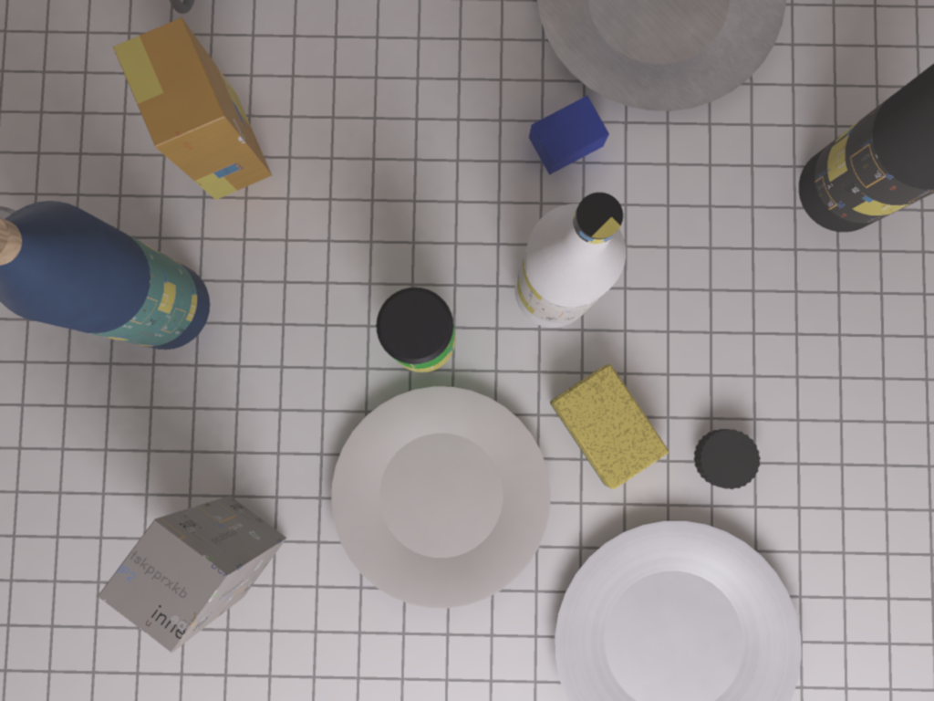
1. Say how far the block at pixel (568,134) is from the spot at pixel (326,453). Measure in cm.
about 38.9 centimeters
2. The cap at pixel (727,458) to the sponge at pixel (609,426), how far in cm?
about 11.9 centimeters
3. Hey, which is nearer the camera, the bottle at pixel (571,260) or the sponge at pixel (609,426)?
the bottle
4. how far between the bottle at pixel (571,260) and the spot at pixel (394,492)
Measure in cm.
about 32.7 centimeters
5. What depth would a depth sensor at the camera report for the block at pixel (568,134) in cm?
about 80.2 centimeters
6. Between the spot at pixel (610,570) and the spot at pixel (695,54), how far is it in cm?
about 52.0 centimeters
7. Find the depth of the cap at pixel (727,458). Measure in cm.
about 78.8 centimeters
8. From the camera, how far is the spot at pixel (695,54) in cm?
about 84.4 centimeters
